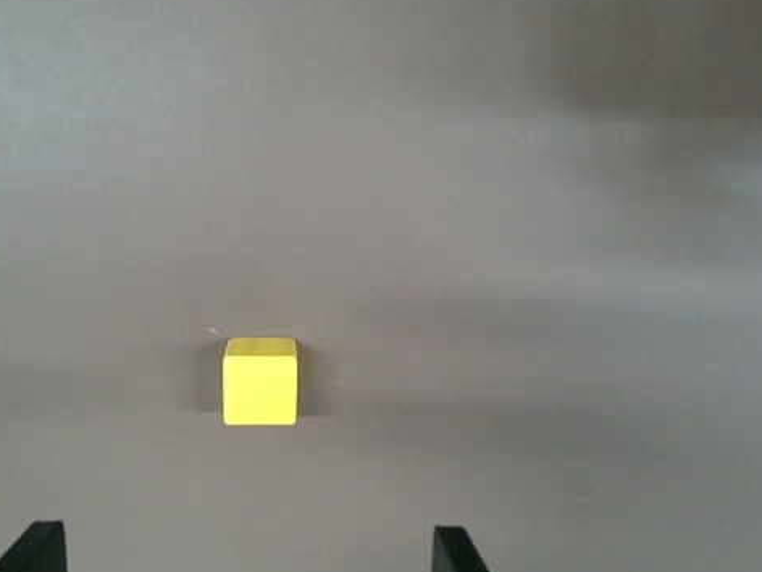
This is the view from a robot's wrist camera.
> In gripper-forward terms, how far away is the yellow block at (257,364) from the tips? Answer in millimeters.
257
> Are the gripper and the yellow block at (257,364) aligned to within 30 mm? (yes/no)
yes
